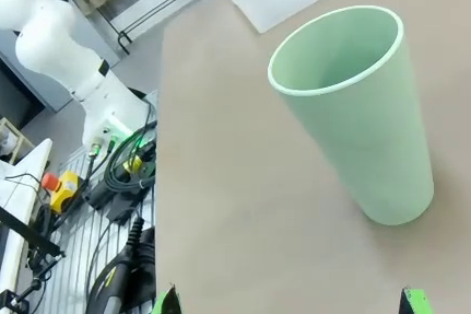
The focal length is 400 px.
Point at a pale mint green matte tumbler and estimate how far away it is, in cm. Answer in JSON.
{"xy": [380, 161], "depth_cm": 24.9}
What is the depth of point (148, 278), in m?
0.604
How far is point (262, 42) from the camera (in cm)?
62.1
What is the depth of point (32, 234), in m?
0.596
